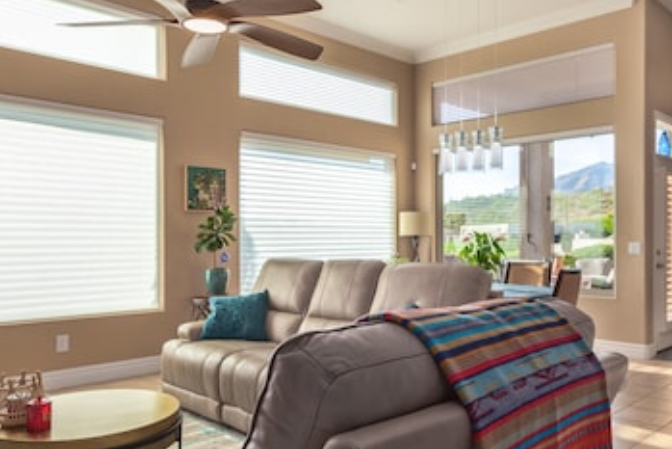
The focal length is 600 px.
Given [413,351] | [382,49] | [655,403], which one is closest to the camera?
[413,351]

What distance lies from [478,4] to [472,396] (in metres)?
5.97

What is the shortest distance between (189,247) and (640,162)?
14.7 ft

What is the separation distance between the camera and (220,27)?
3.58 meters

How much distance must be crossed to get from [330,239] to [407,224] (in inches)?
40.4

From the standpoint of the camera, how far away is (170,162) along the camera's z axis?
5658 mm

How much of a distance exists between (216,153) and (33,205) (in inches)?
66.7

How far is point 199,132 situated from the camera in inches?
231

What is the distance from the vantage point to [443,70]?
780cm

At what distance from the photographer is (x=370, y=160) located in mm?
7658

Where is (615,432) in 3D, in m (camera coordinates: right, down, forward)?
(1.75, 1.30, 3.66)

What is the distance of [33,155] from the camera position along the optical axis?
4.97m

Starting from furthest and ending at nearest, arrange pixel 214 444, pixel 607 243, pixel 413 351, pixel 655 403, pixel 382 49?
1. pixel 382 49
2. pixel 607 243
3. pixel 655 403
4. pixel 214 444
5. pixel 413 351

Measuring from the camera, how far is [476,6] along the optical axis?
644cm

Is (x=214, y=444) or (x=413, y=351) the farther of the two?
(x=214, y=444)

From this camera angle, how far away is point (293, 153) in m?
6.80

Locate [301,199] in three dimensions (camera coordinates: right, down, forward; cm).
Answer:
(-38, -28, 686)

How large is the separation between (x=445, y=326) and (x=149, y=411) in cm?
197

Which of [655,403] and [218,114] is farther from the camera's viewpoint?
[218,114]

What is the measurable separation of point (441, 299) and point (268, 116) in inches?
144

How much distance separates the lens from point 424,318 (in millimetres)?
1293

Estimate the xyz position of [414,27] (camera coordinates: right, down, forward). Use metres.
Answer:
(0.94, -2.31, 7.15)

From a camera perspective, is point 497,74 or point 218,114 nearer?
point 218,114
